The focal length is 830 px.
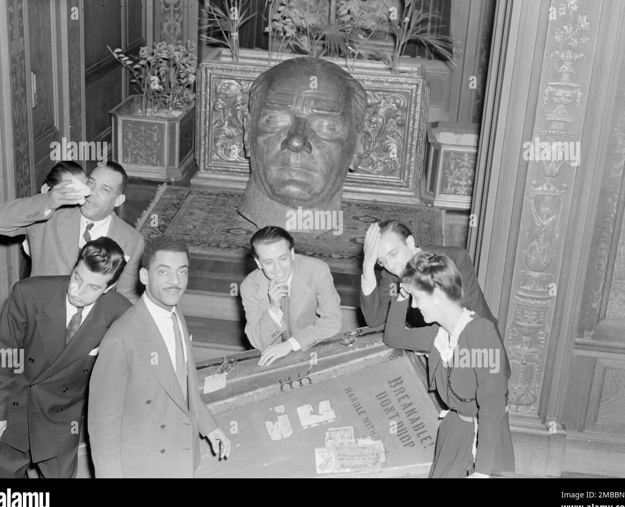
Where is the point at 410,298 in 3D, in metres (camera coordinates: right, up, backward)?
(0.46, -0.21, -3.91)

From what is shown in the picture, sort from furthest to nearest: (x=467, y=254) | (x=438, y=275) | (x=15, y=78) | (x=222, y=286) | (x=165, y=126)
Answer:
(x=165, y=126) → (x=222, y=286) → (x=15, y=78) → (x=467, y=254) → (x=438, y=275)

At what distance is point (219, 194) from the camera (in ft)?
23.0

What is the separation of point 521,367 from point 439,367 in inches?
54.8

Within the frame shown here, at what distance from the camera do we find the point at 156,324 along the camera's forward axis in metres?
3.06

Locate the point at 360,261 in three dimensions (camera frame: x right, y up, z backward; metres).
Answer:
(0.35, -0.06, -6.00)

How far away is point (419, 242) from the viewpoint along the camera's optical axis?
6248mm

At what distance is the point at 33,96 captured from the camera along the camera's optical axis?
5.06 metres

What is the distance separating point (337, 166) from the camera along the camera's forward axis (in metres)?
6.19

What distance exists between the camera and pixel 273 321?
3.84 metres

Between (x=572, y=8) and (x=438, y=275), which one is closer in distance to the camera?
(x=438, y=275)

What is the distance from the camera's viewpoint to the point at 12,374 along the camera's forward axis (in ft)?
11.1

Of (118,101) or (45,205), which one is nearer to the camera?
(45,205)

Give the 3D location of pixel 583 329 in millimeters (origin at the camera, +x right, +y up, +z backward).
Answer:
(1489, -417, -4579)

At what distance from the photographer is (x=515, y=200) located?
13.9 ft

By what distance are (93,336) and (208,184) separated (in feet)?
12.8

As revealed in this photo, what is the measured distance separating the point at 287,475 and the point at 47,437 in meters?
1.02

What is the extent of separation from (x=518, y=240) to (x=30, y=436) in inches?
99.2

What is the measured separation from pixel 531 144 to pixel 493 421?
1.60 metres

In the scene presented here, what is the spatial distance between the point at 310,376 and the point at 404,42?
13.7 ft

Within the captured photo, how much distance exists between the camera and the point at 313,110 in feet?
19.8

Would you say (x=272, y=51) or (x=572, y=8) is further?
(x=272, y=51)

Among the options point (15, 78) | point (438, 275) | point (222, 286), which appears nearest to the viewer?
point (438, 275)
